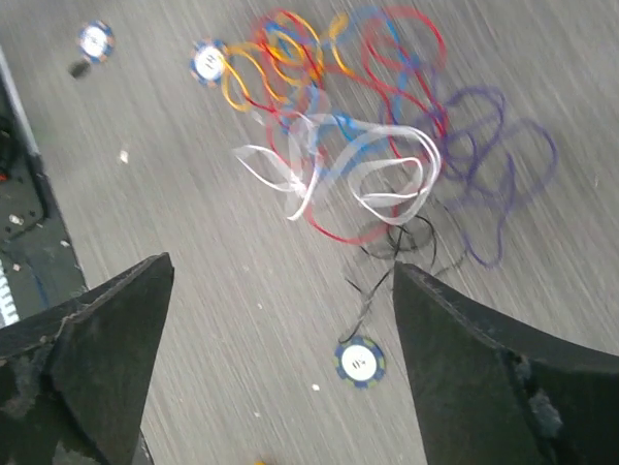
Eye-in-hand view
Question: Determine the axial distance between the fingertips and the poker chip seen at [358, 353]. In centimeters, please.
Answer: 5.9 cm

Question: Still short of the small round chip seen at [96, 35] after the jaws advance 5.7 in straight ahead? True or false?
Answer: True

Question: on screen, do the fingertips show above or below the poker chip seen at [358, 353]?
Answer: Above

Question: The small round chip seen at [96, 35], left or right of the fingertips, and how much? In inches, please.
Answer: 7.5 in to the left

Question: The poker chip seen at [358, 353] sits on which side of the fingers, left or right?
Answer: Right

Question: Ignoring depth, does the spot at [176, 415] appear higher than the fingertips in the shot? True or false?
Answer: False

